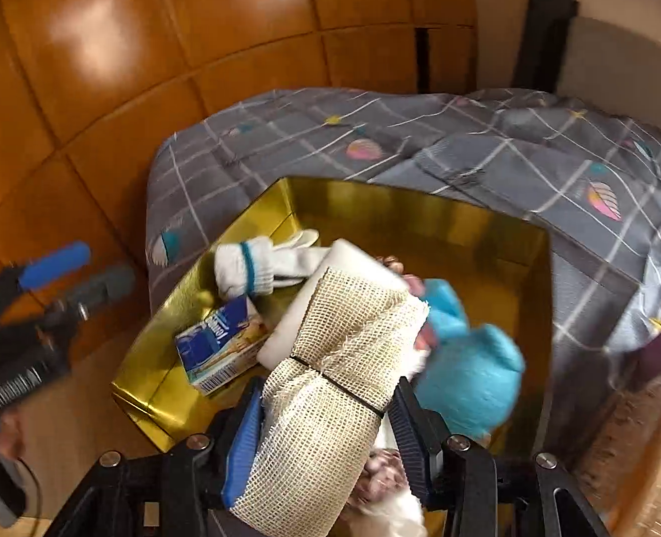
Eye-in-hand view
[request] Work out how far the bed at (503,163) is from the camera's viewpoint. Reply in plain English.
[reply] The camera's distance to the bed at (503,163) comes out to 35.7 cm.
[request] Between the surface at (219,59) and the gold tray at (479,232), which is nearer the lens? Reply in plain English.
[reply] Looking at the gold tray at (479,232) and the surface at (219,59), the camera sits closer to the gold tray at (479,232).
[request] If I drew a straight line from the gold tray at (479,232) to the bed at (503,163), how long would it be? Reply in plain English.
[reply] Straight-line distance, the gold tray at (479,232) to the bed at (503,163): 17.8 cm.
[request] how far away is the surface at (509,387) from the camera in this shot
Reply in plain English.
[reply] The camera sees the surface at (509,387) at a depth of 13.0 cm.
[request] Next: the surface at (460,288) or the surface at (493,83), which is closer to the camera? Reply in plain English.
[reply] Of the surface at (460,288) and the surface at (493,83), the shallower in depth is the surface at (460,288).
